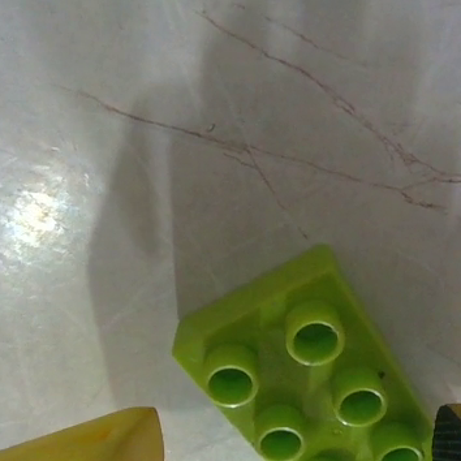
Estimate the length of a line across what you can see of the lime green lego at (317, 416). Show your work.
Actual span ~ 2.9 cm
Endpoints: (258, 452), (398, 368)
Span in the image = sqrt((398 - 258)**2 + (452 - 368)**2) = 163 px
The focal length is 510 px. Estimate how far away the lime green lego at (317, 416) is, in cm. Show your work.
Distance from the camera = focal length * actual span / span in the image = 510 * 2.9 / 163 = 9.1 cm
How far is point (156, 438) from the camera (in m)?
0.090
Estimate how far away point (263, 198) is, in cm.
8.5
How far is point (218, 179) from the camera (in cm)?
8.3
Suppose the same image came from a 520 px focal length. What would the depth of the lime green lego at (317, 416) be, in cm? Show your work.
Distance from the camera = focal length * actual span / span in the image = 520 * 2.9 / 163 = 9.3 cm
